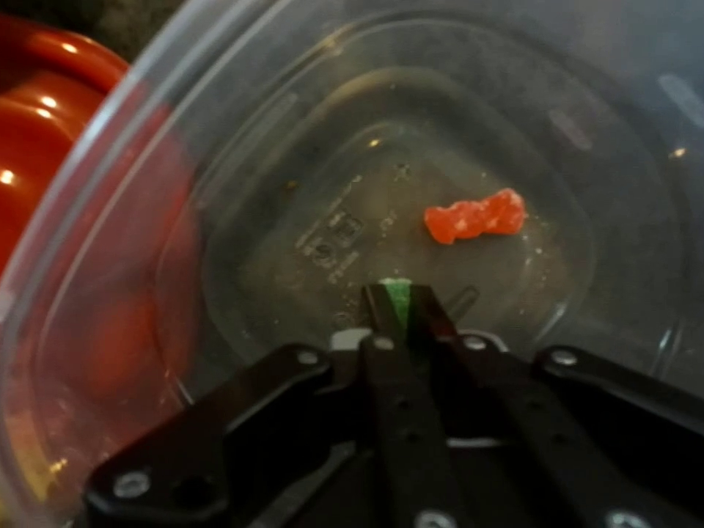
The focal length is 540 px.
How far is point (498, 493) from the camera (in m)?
0.085
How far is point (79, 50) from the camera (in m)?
0.145
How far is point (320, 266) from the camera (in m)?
0.173
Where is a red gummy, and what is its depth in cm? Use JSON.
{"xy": [474, 217], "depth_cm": 16.2}
